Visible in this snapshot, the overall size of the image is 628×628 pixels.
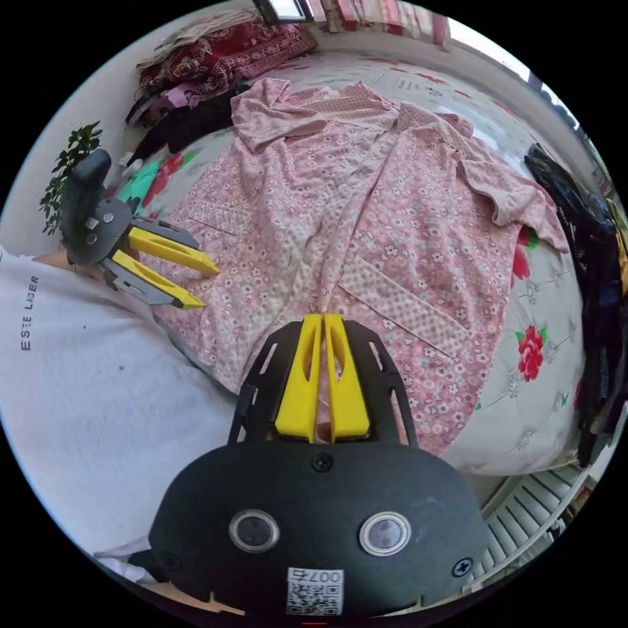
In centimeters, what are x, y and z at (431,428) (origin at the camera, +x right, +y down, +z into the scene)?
(12.2, 11.1, 14.6)

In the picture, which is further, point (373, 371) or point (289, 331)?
point (289, 331)

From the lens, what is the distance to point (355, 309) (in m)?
0.17

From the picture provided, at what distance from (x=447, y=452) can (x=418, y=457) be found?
0.610 feet

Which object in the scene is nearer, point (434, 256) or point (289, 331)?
point (289, 331)

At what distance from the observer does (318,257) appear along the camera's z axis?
6.99 inches

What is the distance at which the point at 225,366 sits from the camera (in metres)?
0.18

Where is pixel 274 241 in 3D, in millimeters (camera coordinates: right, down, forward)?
(-40, -82, 182)

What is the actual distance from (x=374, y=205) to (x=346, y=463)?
22.4cm

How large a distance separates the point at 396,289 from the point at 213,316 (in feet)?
0.65

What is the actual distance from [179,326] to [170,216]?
0.770 feet

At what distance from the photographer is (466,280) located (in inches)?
6.07

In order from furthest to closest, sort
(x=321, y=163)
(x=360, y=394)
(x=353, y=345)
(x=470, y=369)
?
1. (x=321, y=163)
2. (x=470, y=369)
3. (x=353, y=345)
4. (x=360, y=394)

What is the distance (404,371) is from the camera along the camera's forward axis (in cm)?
16.1

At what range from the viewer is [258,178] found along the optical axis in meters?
0.21

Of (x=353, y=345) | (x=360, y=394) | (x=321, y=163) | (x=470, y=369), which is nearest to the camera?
(x=360, y=394)

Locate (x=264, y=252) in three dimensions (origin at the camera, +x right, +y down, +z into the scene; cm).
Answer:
(-5.1, -7.0, 18.5)

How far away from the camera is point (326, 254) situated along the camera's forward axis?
177 millimetres

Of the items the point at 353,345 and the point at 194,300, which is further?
the point at 194,300

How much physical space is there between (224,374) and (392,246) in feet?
0.74

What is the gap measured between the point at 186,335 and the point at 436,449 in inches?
12.80

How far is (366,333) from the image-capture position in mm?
96

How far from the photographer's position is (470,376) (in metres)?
0.14
